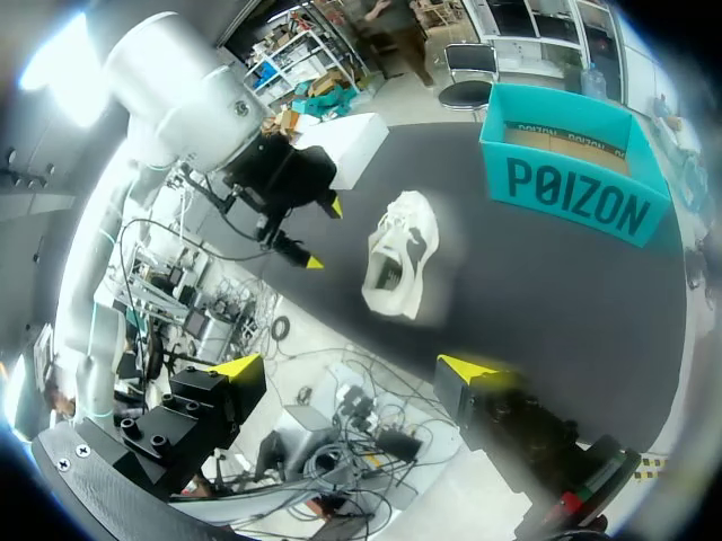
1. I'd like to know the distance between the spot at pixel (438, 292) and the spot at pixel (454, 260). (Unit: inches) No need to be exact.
Roughly 3 inches in a straight line.
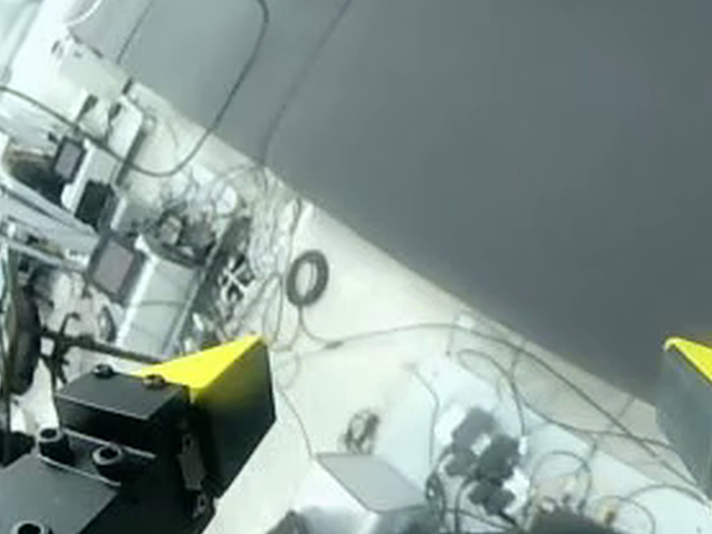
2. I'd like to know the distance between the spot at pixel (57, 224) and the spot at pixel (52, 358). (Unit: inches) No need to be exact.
Roughly 61 inches in a straight line.
